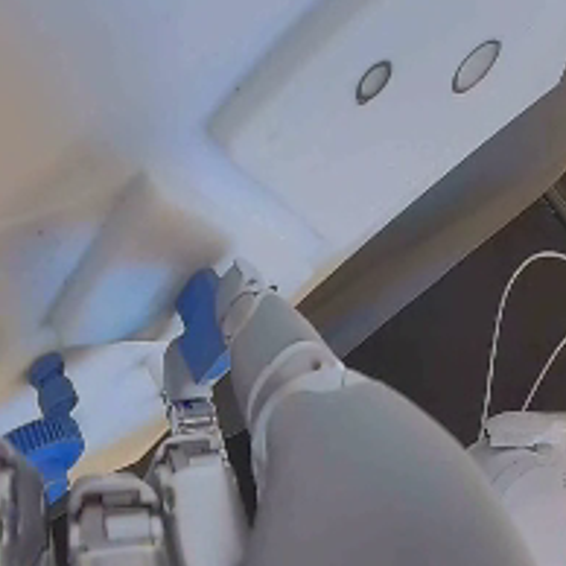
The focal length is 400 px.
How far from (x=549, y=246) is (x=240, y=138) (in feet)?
2.206

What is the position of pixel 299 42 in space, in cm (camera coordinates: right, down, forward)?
(0.4, -4.6, 9.1)

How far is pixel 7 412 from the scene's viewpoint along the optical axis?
124 millimetres

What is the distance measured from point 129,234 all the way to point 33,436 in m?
0.093

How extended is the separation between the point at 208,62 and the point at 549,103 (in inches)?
9.87

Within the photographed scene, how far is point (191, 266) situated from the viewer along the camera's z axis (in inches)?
5.23

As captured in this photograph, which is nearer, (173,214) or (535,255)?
(173,214)

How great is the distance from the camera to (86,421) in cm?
18.1

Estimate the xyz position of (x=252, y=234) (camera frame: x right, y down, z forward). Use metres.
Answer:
(-0.011, -0.014, 0.146)

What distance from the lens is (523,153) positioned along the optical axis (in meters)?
0.292

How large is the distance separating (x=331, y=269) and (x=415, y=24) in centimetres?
15.0

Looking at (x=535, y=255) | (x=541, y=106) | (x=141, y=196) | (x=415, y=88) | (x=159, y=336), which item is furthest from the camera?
(x=535, y=255)

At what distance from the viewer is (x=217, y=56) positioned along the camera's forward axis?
8.3 cm

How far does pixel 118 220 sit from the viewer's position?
3.88 inches

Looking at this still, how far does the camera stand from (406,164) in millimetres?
175

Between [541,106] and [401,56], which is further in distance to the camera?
[541,106]

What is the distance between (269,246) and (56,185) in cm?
9.1

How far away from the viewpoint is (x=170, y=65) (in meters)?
0.077

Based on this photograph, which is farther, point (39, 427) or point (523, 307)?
point (523, 307)

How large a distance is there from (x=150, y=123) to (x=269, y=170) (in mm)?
40

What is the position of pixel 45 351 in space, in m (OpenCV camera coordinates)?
(-0.079, 0.014, 0.118)

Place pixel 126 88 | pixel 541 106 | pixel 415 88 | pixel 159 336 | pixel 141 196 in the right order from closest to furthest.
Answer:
pixel 126 88
pixel 141 196
pixel 415 88
pixel 159 336
pixel 541 106

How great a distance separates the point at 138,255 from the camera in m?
0.110
